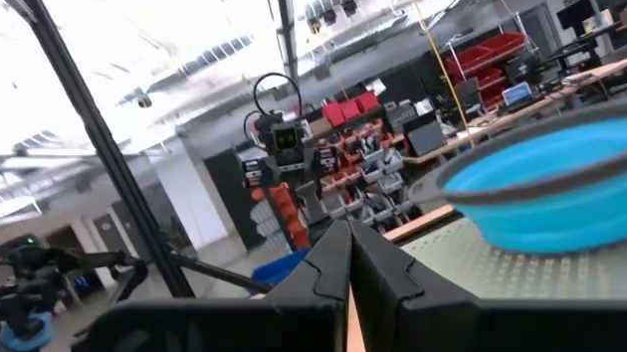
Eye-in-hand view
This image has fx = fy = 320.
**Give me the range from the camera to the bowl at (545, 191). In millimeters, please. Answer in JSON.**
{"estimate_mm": 218}

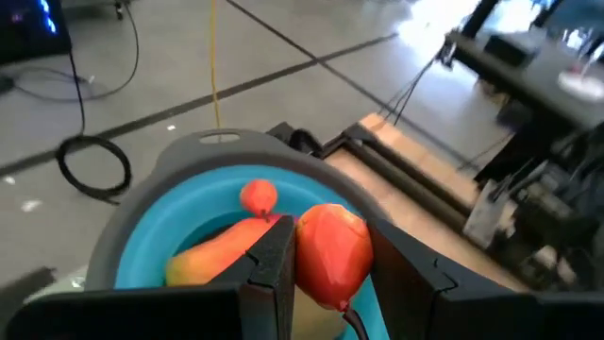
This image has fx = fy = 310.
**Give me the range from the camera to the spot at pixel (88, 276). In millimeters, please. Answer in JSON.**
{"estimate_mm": 157}

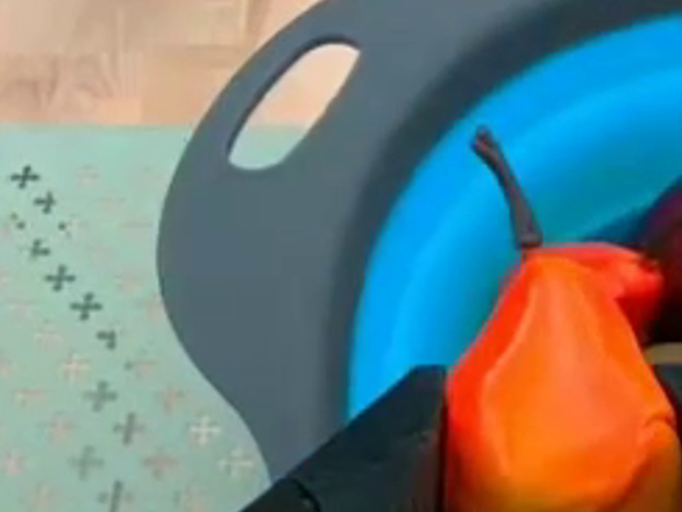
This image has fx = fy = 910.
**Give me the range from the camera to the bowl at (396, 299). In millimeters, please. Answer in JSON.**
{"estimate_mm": 152}

